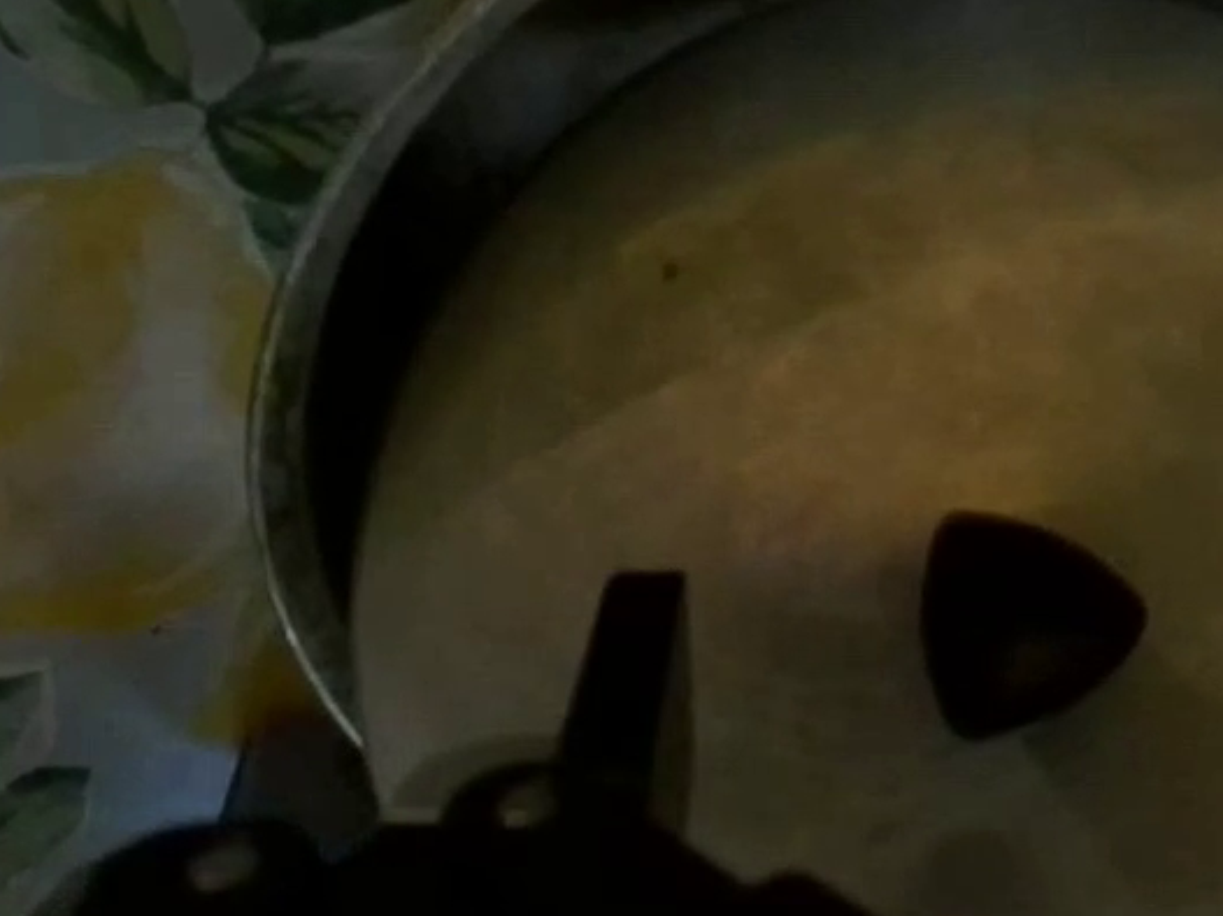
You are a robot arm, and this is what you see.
- Width of the small dark knob @ (1026,603) please. I need it in inches. Number only.
= 0.8
